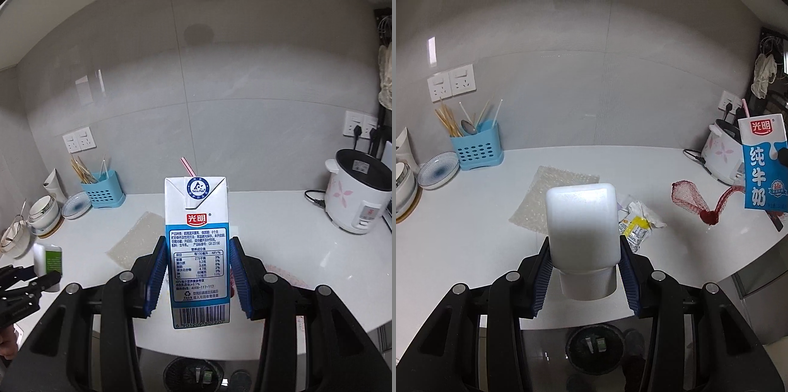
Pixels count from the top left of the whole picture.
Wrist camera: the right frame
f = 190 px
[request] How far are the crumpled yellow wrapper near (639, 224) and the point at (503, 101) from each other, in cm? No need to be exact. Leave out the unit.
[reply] 52
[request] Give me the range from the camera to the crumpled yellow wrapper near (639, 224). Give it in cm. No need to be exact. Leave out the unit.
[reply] 42
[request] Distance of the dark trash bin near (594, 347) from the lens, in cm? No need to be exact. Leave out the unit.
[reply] 80
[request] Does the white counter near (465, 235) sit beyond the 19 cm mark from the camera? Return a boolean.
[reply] true
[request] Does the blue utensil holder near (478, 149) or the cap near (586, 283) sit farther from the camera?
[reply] blue utensil holder
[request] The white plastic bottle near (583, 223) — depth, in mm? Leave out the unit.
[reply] 97
